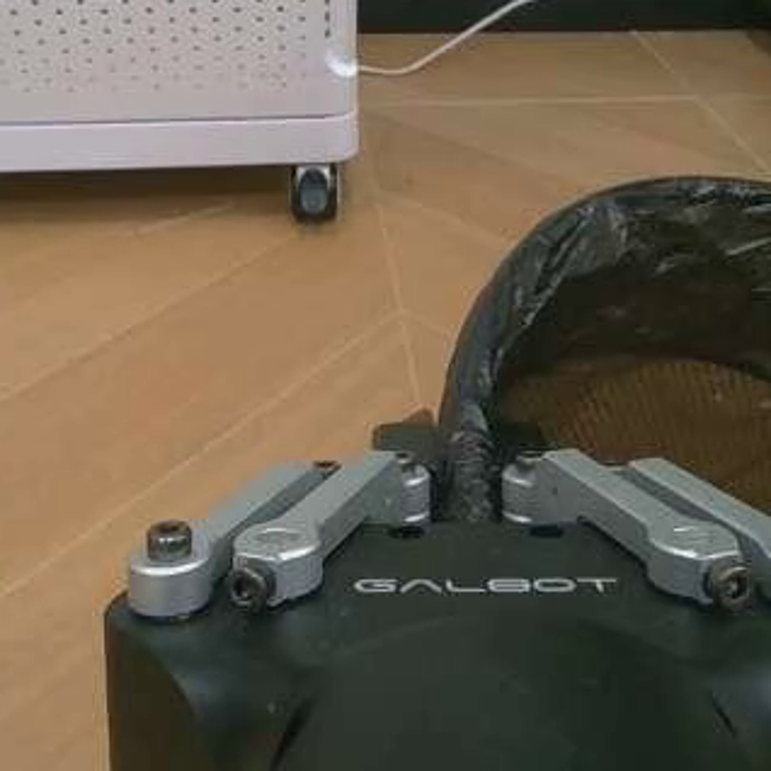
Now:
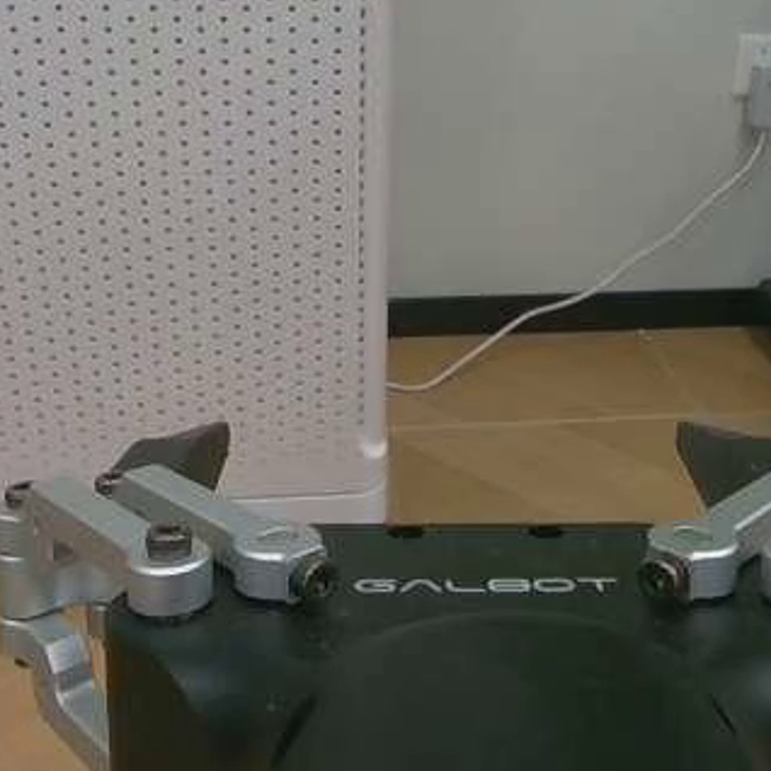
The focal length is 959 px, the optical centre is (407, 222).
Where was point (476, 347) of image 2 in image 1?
[458, 36]
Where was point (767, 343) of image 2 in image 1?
[770, 43]
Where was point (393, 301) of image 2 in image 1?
out of view
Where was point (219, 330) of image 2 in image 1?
out of view
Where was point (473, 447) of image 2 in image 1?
[455, 119]
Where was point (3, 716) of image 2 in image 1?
out of view
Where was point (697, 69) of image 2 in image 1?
out of view
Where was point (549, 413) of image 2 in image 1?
[536, 94]
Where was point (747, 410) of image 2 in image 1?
[747, 94]
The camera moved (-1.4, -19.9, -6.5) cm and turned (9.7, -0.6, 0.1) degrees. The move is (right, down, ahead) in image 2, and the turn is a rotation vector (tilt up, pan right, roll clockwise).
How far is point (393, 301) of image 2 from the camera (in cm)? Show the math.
In image 1: out of view, so can't triangulate
Estimated depth ≈ 134.7 cm
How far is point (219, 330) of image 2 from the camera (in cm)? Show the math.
In image 1: out of view, so can't triangulate
Estimated depth ≈ 80.0 cm
